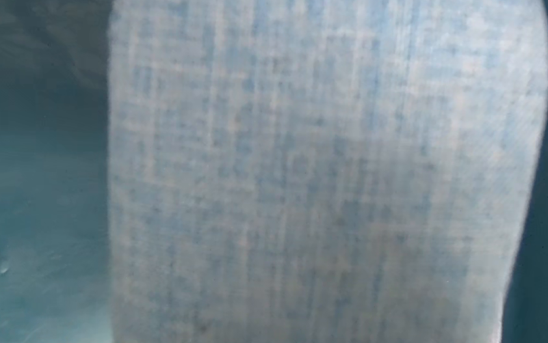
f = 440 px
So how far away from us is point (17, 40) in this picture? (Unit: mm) 143mm.
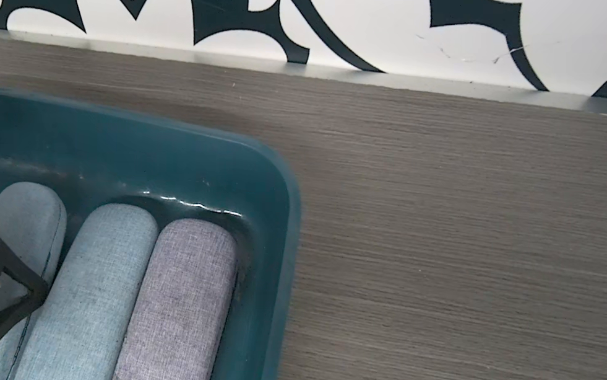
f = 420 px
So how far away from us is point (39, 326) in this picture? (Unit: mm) 228mm.
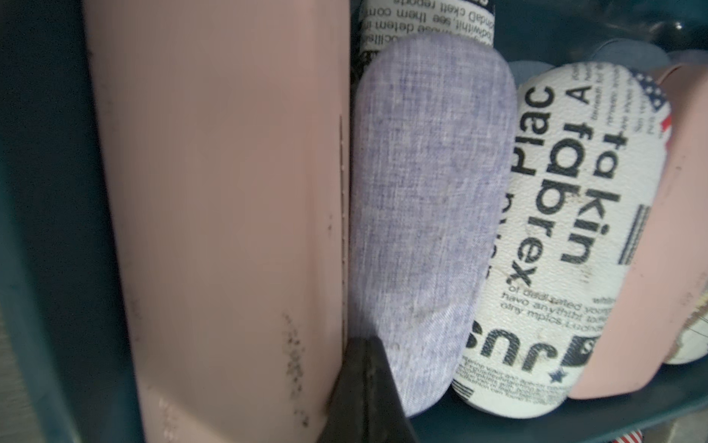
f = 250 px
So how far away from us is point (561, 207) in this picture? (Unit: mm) 95mm.
